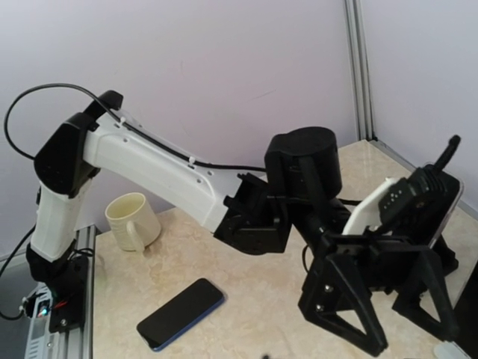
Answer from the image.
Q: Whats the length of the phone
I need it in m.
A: Maybe 0.145 m.
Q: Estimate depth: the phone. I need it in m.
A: Somewhere near 0.601 m.
